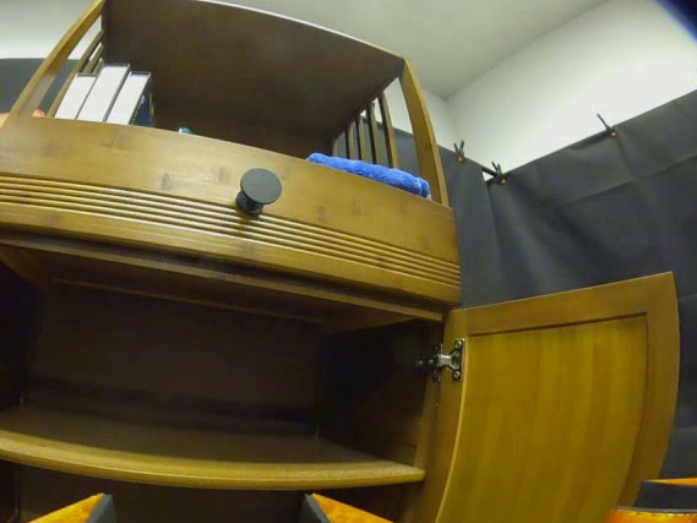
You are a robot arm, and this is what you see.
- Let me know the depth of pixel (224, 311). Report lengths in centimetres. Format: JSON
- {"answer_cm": 67.2}
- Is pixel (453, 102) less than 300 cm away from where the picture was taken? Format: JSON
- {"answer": true}
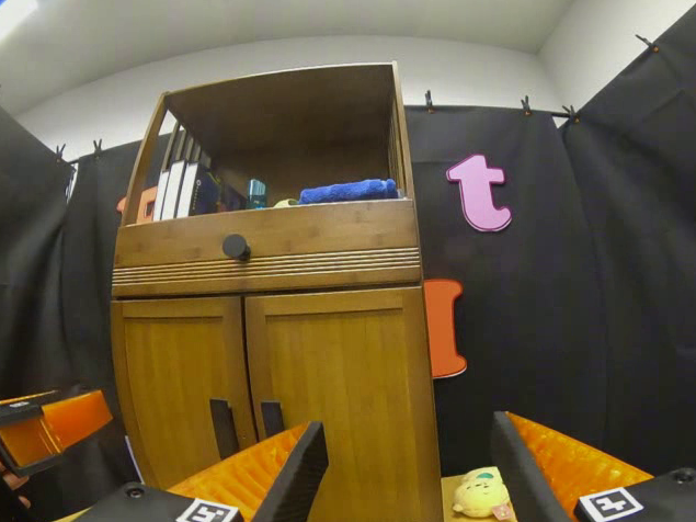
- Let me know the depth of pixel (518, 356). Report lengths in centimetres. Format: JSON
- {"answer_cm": 89.0}
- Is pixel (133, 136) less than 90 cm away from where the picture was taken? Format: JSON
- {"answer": false}
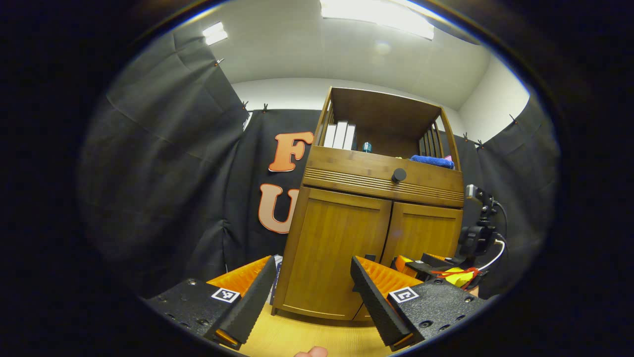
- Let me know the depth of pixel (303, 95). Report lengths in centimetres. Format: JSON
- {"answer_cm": 199.3}
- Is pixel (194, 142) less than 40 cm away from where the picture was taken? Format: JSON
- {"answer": false}
